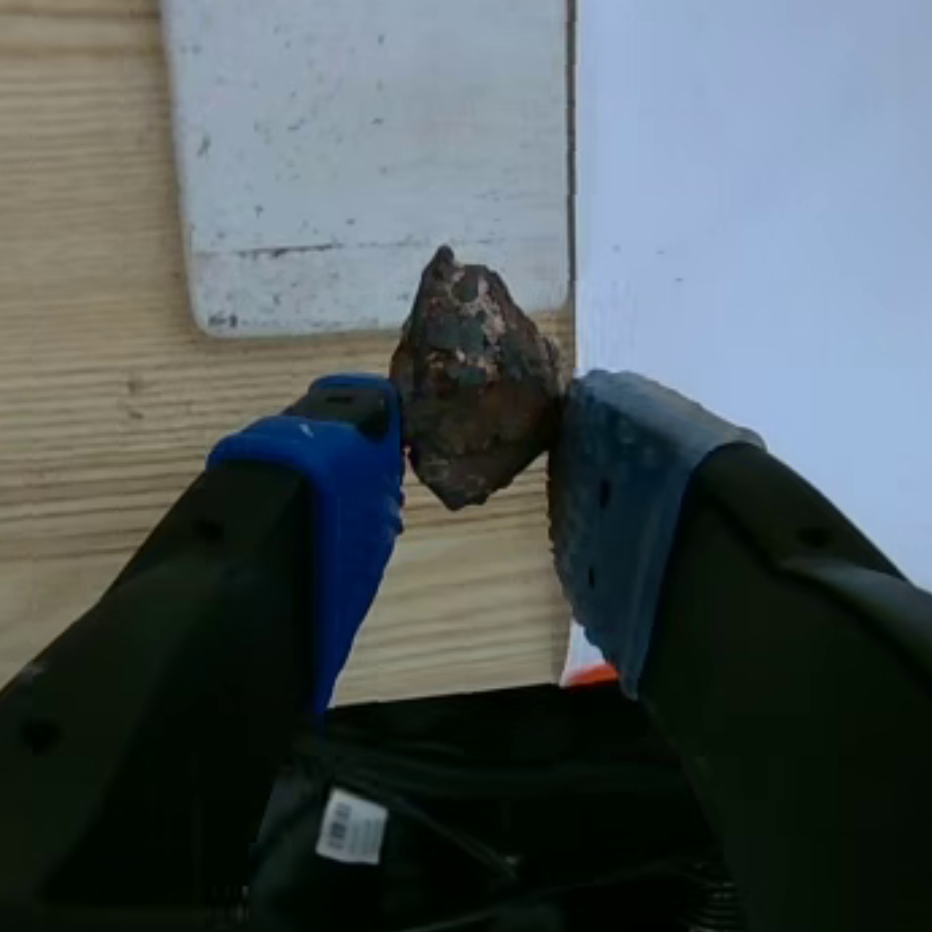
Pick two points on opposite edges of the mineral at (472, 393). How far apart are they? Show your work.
Physical span: about 2.5 cm
Endpoints: (409, 315), (530, 464)
Span in the image = sqrt((530 - 409)^2 + (464 - 315)^2) = 192 px
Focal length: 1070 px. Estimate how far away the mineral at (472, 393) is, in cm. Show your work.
Depth = focal length * physical span / span in the image = 1070 * 2.5 / 192 = 13.9 cm
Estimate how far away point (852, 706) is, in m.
0.086
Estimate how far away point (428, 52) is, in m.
0.159
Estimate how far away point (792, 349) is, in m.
0.197
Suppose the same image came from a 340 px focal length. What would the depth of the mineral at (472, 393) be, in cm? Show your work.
Depth = focal length * physical span / span in the image = 340 * 2.5 / 192 = 4.4 cm
